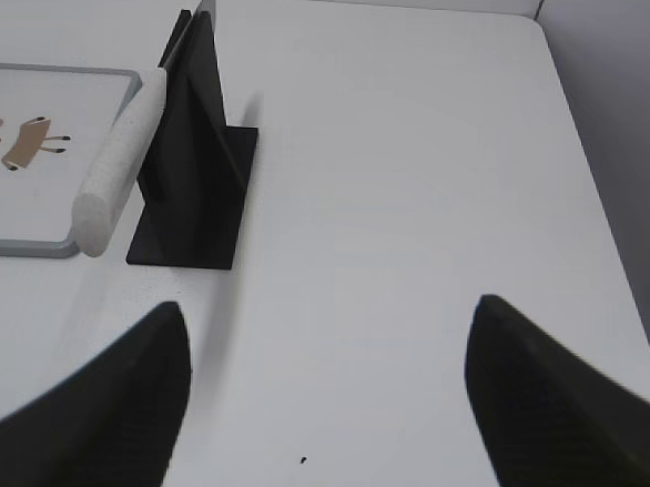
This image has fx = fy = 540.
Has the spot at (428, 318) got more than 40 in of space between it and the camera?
No.
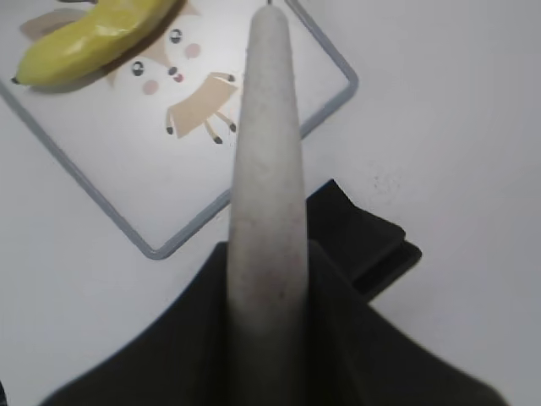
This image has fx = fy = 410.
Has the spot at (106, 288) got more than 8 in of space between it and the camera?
Yes.
